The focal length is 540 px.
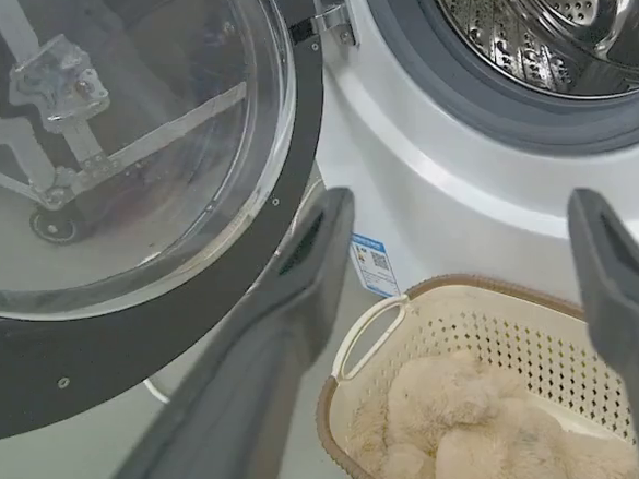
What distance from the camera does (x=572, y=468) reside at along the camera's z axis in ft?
1.572

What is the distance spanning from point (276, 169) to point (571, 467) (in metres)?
0.394

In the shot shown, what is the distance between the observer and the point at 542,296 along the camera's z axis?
529mm

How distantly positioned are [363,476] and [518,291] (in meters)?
0.232

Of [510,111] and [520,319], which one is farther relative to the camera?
[520,319]

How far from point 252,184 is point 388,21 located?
0.204m

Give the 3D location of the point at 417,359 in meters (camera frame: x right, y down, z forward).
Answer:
(0.107, 0.130, 0.597)

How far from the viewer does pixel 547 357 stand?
55.9 cm

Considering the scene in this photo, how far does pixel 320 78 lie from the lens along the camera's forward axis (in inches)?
21.41

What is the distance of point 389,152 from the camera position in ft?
1.887

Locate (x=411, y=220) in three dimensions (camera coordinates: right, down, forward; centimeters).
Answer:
(10.5, -2.2, 62.6)

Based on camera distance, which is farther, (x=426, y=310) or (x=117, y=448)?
(x=117, y=448)

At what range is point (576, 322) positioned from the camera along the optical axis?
50.4 centimetres

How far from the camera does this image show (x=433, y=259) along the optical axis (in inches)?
25.21

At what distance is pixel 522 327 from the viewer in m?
0.565

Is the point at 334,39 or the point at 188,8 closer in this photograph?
the point at 188,8

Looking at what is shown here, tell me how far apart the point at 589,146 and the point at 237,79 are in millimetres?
320

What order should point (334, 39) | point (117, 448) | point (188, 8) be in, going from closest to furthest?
point (188, 8) < point (334, 39) < point (117, 448)

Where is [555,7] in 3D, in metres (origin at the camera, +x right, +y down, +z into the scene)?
(0.294, -0.296, 0.613)

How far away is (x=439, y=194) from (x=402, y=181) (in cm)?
5.0

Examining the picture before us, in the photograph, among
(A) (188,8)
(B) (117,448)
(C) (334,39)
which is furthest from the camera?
(B) (117,448)

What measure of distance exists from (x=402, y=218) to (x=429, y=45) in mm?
213

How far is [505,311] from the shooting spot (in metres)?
0.572
